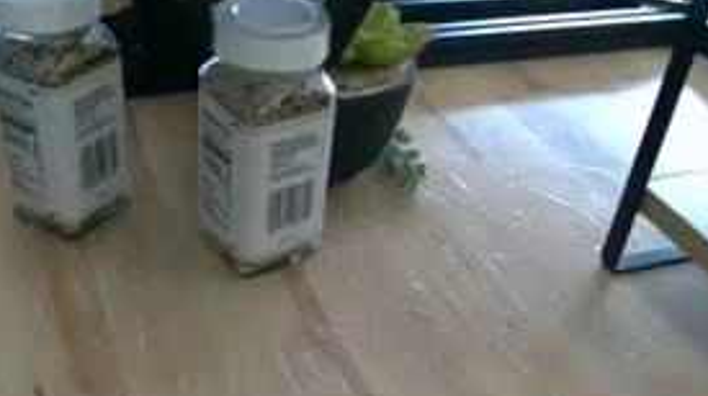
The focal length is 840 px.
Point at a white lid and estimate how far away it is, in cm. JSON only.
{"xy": [271, 29], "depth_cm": 30.0}
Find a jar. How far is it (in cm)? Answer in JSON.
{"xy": [50, 47], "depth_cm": 31.9}
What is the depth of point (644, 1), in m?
0.602
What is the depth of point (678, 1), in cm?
59.7
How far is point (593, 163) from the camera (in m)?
0.459
